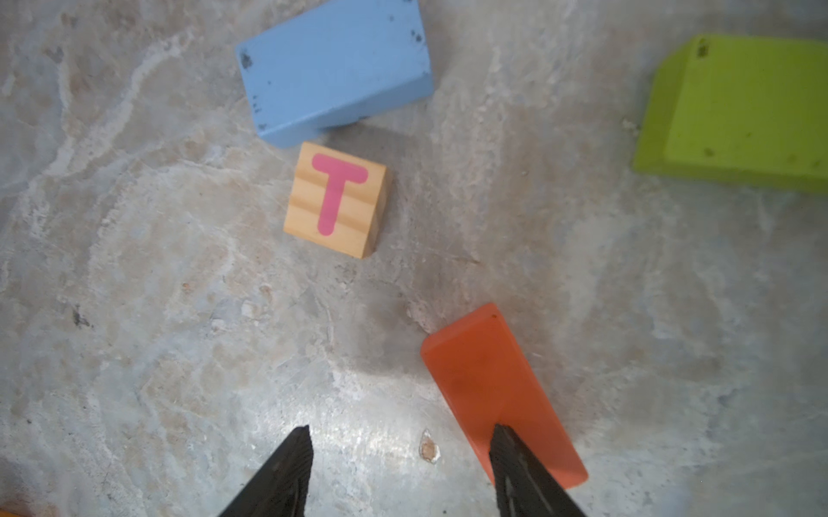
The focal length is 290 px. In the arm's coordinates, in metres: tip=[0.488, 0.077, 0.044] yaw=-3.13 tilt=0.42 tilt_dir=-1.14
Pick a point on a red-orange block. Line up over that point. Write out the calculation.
Red-orange block: at (472, 356)
Spot straight below the gripper: (406, 406)
Error right in the picture ≈ 0.024 m
Error up in the picture ≈ 0.028 m
Picture right, in the arm's axes = (cos(yaw), sin(yaw)) = (cos(-3.13), sin(-3.13)) = (-1.000, -0.012)
Picture up, in the arm's axes = (-sin(yaw), cos(yaw)) = (0.012, -1.000)
Move = error right · picture right + error up · picture up = 0.024 · (-1.000, -0.012) + 0.028 · (0.012, -1.000) = (-0.024, -0.028) m
New position = tip + move = (0.488, 0.077) + (-0.024, -0.028) = (0.464, 0.049) m
Distance to move = √((-0.024)² + (-0.028)²) = 0.037 m
Lined up to begin with (within 0.02 m)? 0.037 ≥ 0.02, so no
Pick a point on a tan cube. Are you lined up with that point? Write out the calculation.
Tan cube: at (340, 184)
Spot straight below the gripper: (406, 406)
Error right in the picture ≈ -0.019 m
Error up in the picture ≈ 0.079 m
Picture right, in the arm's axes = (cos(yaw), sin(yaw)) = (cos(-3.13), sin(-3.13)) = (-1.000, -0.012)
Picture up, in the arm's axes = (-sin(yaw), cos(yaw)) = (0.012, -1.000)
Move = error right · picture right + error up · picture up = -0.019 · (-1.000, -0.012) + 0.079 · (0.012, -1.000) = (0.020, -0.079) m
New position = tip + move = (0.488, 0.077) + (0.020, -0.079) = (0.508, -0.002) m
Distance to move = √(0.020² + (-0.079)²) = 0.081 m
Lined up (within 0.02 m)? 0.081 ≥ 0.02, so no
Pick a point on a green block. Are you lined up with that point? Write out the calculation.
Green block: at (737, 110)
Spot straight below the gripper: (406, 406)
Error right in the picture ≈ 0.090 m
Error up in the picture ≈ 0.092 m
Picture right, in the arm's axes = (cos(yaw), sin(yaw)) = (cos(-3.13), sin(-3.13)) = (-1.000, -0.012)
Picture up, in the arm's axes = (-sin(yaw), cos(yaw)) = (0.012, -1.000)
Move = error right · picture right + error up · picture up = 0.090 · (-1.000, -0.012) + 0.092 · (0.012, -1.000) = (-0.089, -0.093) m
New position = tip + move = (0.488, 0.077) + (-0.089, -0.093) = (0.399, -0.016) m
Distance to move = √((-0.089)² + (-0.093)²) = 0.129 m
Lined up (within 0.02 m)? 0.129 ≥ 0.02, so no
